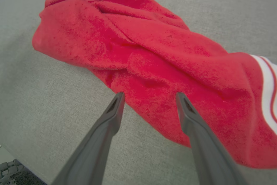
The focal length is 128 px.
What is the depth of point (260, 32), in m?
0.182
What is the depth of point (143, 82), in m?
0.142
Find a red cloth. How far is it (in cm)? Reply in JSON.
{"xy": [165, 55], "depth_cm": 12.6}
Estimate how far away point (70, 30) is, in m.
0.147
